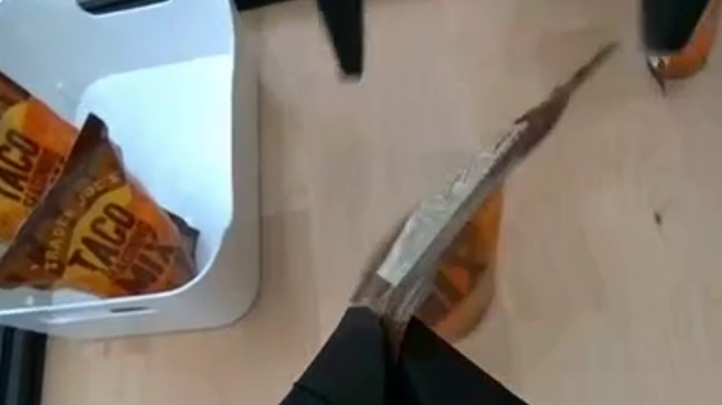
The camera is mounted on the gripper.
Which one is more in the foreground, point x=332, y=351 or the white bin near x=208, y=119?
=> Point x=332, y=351.
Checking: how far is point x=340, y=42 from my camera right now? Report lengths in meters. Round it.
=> 0.12 meters.
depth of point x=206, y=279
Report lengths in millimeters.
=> 252 millimeters.
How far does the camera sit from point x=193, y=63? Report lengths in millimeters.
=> 388 millimeters.
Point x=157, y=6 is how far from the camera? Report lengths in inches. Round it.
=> 14 inches.
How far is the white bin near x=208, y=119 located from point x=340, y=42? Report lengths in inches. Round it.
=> 11 inches.
